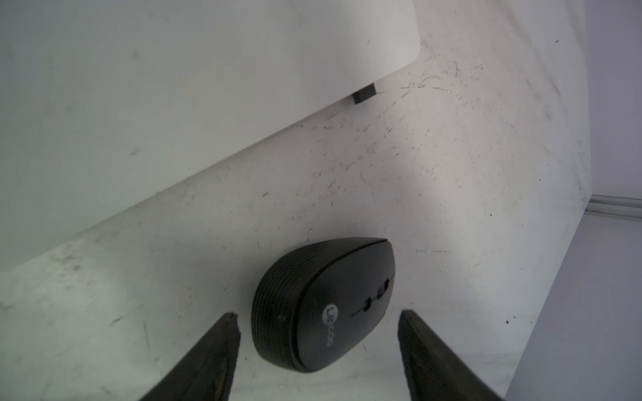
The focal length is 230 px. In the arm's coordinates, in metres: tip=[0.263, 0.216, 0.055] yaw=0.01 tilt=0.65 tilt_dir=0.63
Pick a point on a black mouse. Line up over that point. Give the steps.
Black mouse: at (323, 304)
Where the gripper would land: (310, 315)
Error right in the picture ≈ 0.007 m
Error up in the picture ≈ 0.002 m
Picture right, in the arm's axes = (cos(yaw), sin(yaw)) = (cos(0.01), sin(0.01)) = (1.000, 0.010)
Picture up, in the arm's axes = (-sin(yaw), cos(yaw)) = (-0.010, 1.000)
Move = error right · picture right + error up · picture up = 0.007 · (1.000, 0.010) + 0.002 · (-0.010, 1.000) = (0.007, 0.002) m
Target = tip + move = (0.263, 0.216) + (0.007, 0.002) = (0.270, 0.218) m
Distance to move = √(0.007² + 0.002²) = 0.007 m
Lined up before the move (within 0.02 m)? 0.007 < 0.02, so yes
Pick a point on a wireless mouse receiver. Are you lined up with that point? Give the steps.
Wireless mouse receiver: at (363, 94)
Where the gripper would land: (310, 315)
Error right in the picture ≈ 0.044 m
Error up in the picture ≈ 0.101 m
Picture right, in the arm's axes = (cos(yaw), sin(yaw)) = (cos(0.01), sin(0.01)) = (1.000, 0.010)
Picture up, in the arm's axes = (-sin(yaw), cos(yaw)) = (-0.010, 1.000)
Move = error right · picture right + error up · picture up = 0.044 · (1.000, 0.010) + 0.101 · (-0.010, 1.000) = (0.043, 0.101) m
Target = tip + move = (0.263, 0.216) + (0.043, 0.101) = (0.306, 0.317) m
Distance to move = √(0.043² + 0.101²) = 0.110 m
Lined up (within 0.02 m)? 0.110 ≥ 0.02, so no
